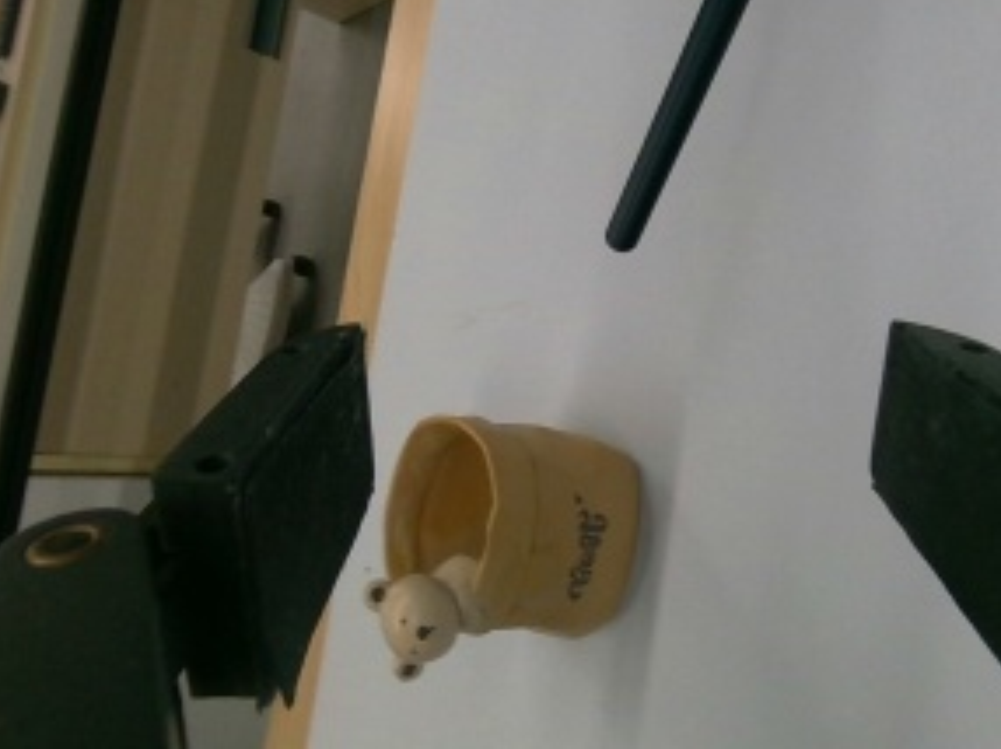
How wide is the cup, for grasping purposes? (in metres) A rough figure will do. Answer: 0.10 meters
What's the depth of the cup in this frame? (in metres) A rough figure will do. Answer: 0.26 meters
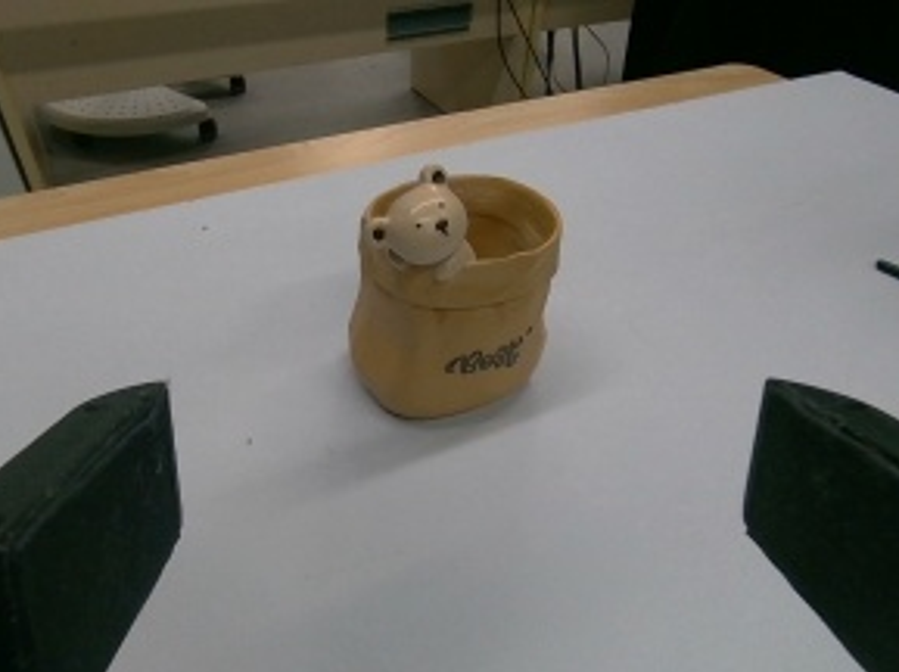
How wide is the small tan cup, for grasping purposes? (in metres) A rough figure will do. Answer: 0.07 meters
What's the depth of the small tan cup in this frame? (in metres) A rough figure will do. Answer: 0.24 meters
